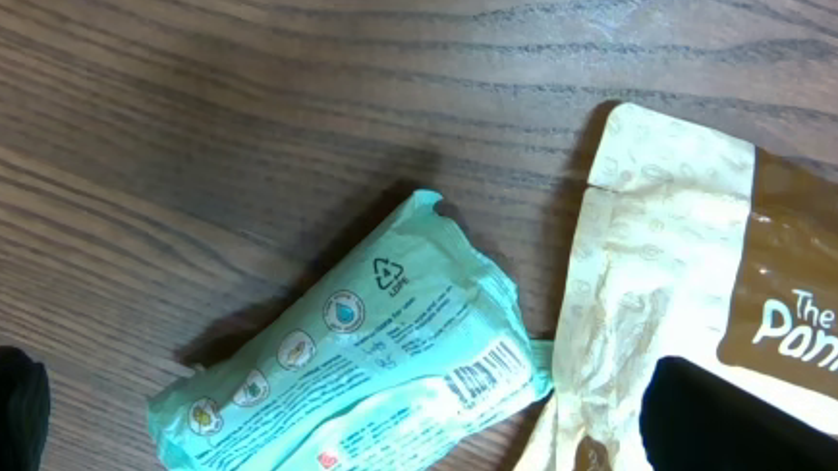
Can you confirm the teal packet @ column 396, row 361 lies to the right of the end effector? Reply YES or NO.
YES
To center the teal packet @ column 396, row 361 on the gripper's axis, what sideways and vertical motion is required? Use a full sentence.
The sideways and vertical offset from the gripper's axis to the teal packet @ column 396, row 361 is 0.019 m right and 0.067 m down.
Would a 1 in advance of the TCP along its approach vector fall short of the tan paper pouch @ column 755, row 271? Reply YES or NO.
YES
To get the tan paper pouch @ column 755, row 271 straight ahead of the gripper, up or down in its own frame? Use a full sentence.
For pointing at the tan paper pouch @ column 755, row 271, the required vertical shift in the end effector's frame is down.
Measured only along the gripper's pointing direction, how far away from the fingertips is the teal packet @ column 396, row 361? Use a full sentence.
Counting only the direction the gripper points, the teal packet @ column 396, row 361 is ahead of the jaw tips by 0.075 m.
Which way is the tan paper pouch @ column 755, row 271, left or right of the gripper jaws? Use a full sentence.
Relative to the end effector, the tan paper pouch @ column 755, row 271 falls on the right.
